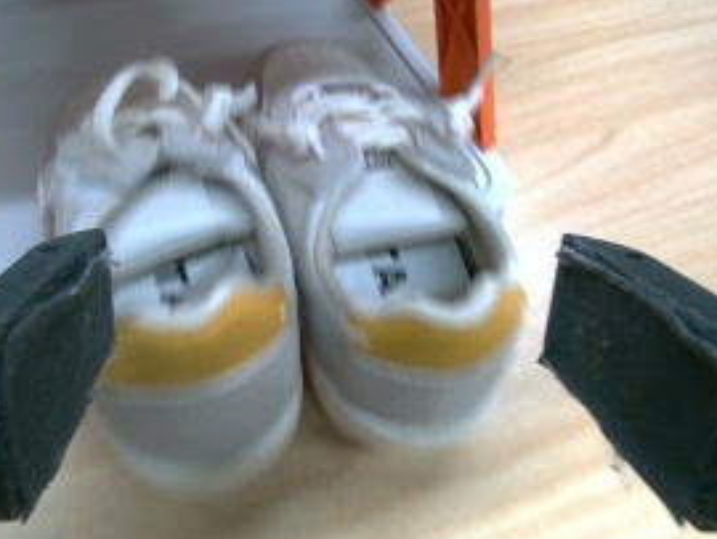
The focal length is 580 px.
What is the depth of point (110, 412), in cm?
14.4
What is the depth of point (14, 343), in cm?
6.6
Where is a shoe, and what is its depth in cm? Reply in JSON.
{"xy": [407, 282], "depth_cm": 15.9}
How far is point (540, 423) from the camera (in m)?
0.195
